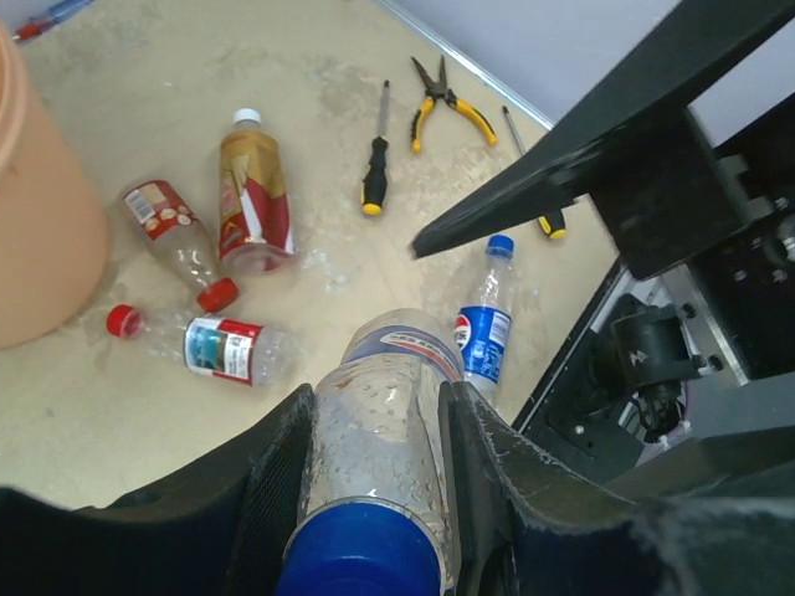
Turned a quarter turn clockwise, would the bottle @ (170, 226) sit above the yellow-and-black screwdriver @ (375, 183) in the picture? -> Yes.
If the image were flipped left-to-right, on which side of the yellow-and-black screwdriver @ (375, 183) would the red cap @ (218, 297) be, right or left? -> Right.
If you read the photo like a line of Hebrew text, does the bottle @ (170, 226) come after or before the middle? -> After.
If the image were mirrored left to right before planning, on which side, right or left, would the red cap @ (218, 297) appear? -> Right.
